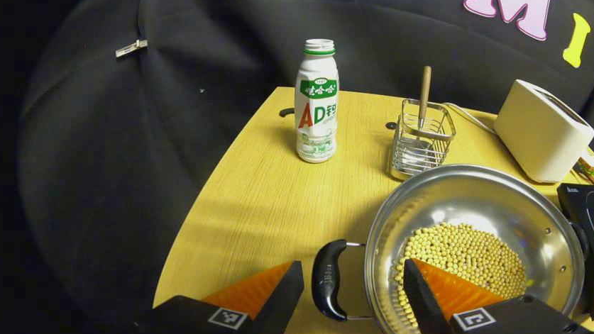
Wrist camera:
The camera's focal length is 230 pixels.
For point x=170, y=239 versus the bean-filled pot @ x=476, y=242, the deeper object is point x=170, y=239.
Point x=438, y=227 appears at a camera distance of 231mm.
Measured in 3D, the distance from point x=170, y=239 to the bean-filled pot @ x=476, y=242 is 866mm.
Between point x=252, y=286 and point x=241, y=185, the one lying at greater depth is point x=241, y=185.
Looking at point x=179, y=183 and point x=259, y=59, what sits nearer the lens is point x=259, y=59.
From where the picture was taken, point x=304, y=113 is about 284mm away.
The distance separating point x=252, y=286 and point x=259, y=59 is roughly 607mm.
